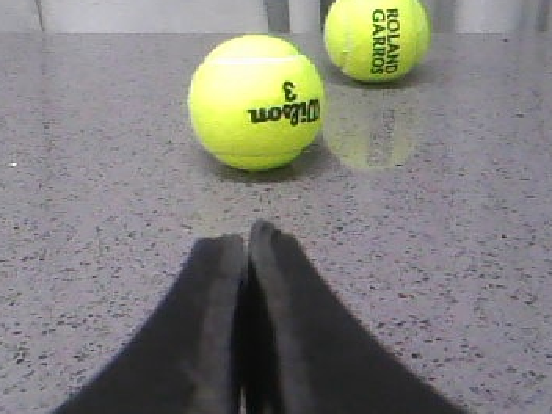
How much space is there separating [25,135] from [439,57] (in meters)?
0.31

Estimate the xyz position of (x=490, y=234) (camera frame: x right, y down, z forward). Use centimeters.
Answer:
(9.1, 1.1, 33.9)

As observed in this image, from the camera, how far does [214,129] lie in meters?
0.37

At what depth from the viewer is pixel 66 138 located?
0.44m

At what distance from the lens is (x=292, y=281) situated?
102mm

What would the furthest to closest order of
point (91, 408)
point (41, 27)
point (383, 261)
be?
point (41, 27) → point (383, 261) → point (91, 408)

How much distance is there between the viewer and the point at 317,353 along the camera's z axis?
0.09m

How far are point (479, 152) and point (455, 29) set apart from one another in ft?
0.89

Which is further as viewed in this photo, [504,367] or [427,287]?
[427,287]

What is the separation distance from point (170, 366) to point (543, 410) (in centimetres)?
19.2

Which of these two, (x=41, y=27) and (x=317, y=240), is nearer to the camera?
(x=317, y=240)

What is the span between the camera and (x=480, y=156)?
16.27 inches

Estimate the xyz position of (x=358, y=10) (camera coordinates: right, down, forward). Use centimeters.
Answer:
(5.3, -12.6, 48.6)

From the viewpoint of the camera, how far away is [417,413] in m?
0.07

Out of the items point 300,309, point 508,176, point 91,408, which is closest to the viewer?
point 91,408

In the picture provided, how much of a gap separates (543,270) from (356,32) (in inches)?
8.91

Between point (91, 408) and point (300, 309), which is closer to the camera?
point (91, 408)

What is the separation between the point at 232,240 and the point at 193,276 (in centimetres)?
1.4

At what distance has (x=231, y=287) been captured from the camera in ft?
0.34

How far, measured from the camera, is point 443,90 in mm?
508

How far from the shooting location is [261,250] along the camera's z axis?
11.3 centimetres

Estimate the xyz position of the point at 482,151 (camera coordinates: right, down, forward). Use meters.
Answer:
(0.110, -0.030, 0.418)

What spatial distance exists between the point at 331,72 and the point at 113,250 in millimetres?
268
